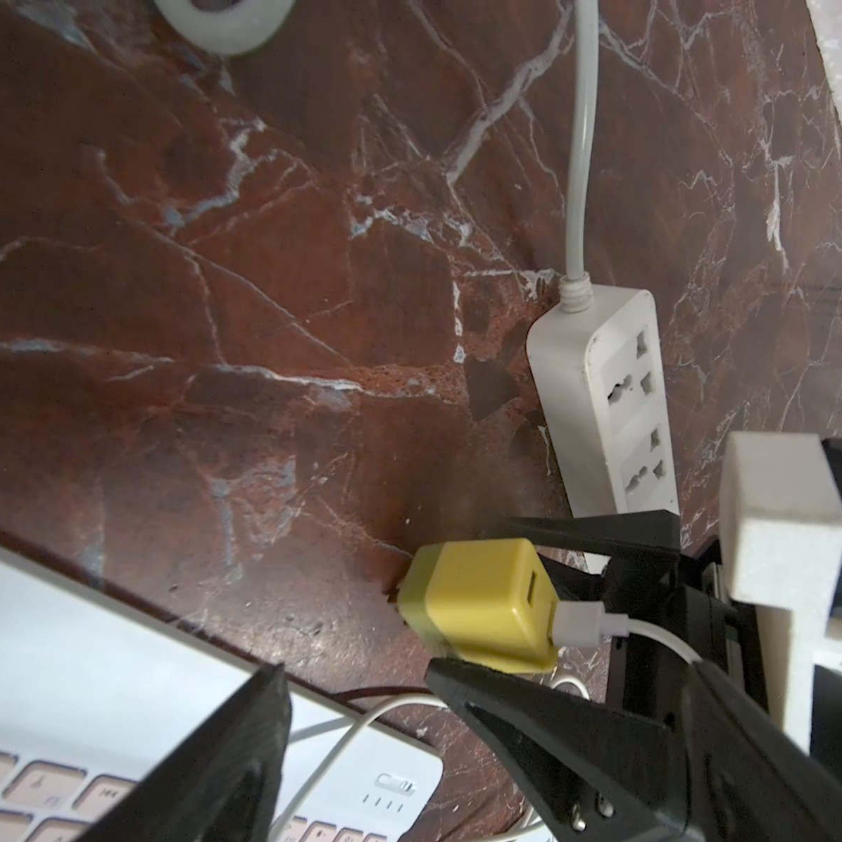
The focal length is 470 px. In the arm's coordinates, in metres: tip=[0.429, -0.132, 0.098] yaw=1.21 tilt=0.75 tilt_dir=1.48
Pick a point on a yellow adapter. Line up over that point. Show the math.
Yellow adapter: pixel (476, 593)
Going straight down, the gripper lands at: (315, 527)
Offset right in the picture ~ 0.034 m
Offset up in the picture ~ -0.018 m
Picture right, in the arm's axes = (cos(yaw), sin(yaw)) = (cos(1.21), sin(1.21)) = (0.353, 0.936)
Picture up, in the arm's axes = (-sin(yaw), cos(yaw)) = (-0.936, 0.353)
Move = offset right * picture right + offset up * picture up = 0.034 * (0.353, 0.936) + (-0.018) * (-0.936, 0.353) = (0.029, 0.025) m
Target = tip + move = (0.429, -0.132) + (0.029, 0.025) = (0.458, -0.107) m
Distance to move = sqrt(0.029**2 + 0.025**2) = 0.038 m
Lined up before moving (within 0.02 m)? 0.038 >= 0.02, so no
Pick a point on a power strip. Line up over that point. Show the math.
Power strip: pixel (593, 350)
Going straight down, the gripper lands at: (315, 527)
Offset right in the picture ~ 0.098 m
Offset up in the picture ~ 0.047 m
Picture right, in the arm's axes = (cos(yaw), sin(yaw)) = (cos(1.21), sin(1.21)) = (0.353, 0.936)
Picture up, in the arm's axes = (-sin(yaw), cos(yaw)) = (-0.936, 0.353)
Move = offset right * picture right + offset up * picture up = 0.098 * (0.353, 0.936) + 0.047 * (-0.936, 0.353) = (-0.009, 0.108) m
Target = tip + move = (0.429, -0.132) + (-0.009, 0.108) = (0.420, -0.024) m
Distance to move = sqrt((-0.009)**2 + 0.108**2) = 0.108 m
Lined up before moving (within 0.02 m)? 0.108 >= 0.02, so no
